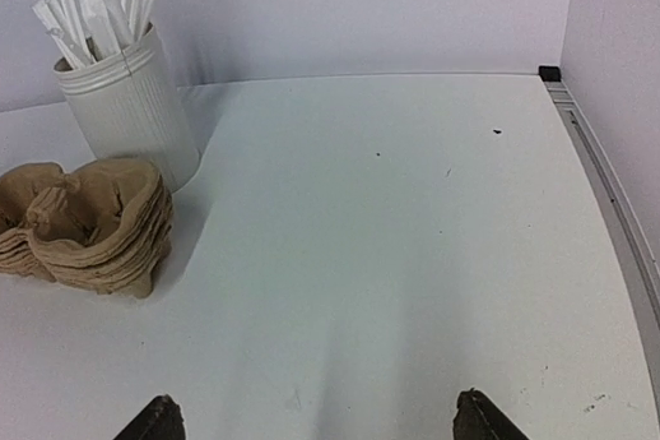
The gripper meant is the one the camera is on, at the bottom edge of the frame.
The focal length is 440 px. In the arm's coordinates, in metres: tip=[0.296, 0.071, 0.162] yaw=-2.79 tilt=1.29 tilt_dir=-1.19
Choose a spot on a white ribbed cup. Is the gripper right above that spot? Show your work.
White ribbed cup: at (124, 98)
Going straight down, the gripper lands: below the image
Offset right in the image ≈ -0.174 m
Offset up in the image ≈ 0.286 m
Image right, in the arm's axes = (cos(yaw), sin(yaw)) = (cos(-2.79), sin(-2.79)) = (-0.939, -0.344)
Image up, in the arm's axes = (-sin(yaw), cos(yaw)) = (0.344, -0.939)
Move = offset right × image right + offset up × image up = -0.174 × (-0.939, -0.344) + 0.286 × (0.344, -0.939) = (0.262, -0.209) m
New position = tip + move = (0.296, 0.071) + (0.262, -0.209) = (0.558, -0.138) m
Distance to move = √(0.262² + (-0.209)²) = 0.335 m
Lined up (within 0.02 m)? 0.335 ≥ 0.02, so no
